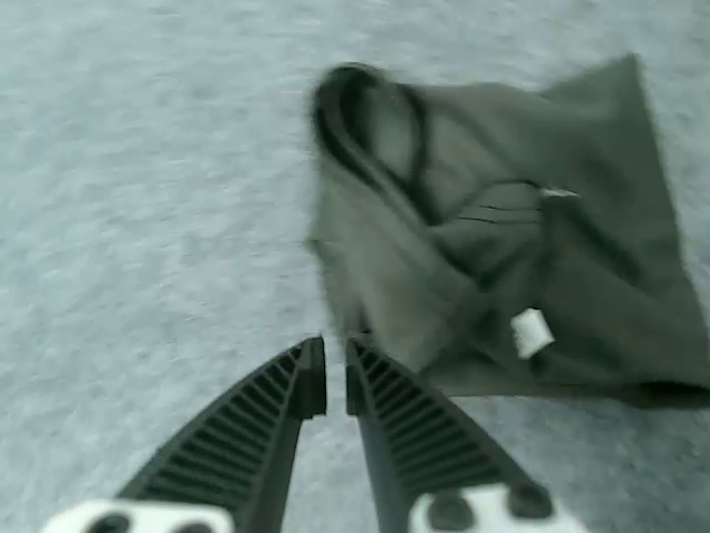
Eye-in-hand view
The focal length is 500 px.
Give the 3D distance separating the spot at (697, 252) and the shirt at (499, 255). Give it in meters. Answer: 0.089 m
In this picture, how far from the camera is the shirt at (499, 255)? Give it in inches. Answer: 8.9 in
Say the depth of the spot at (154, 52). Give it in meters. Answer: 0.325 m
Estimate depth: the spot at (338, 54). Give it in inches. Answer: 11.5 in
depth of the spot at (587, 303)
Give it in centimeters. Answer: 22.6 cm
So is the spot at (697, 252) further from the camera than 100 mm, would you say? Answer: yes
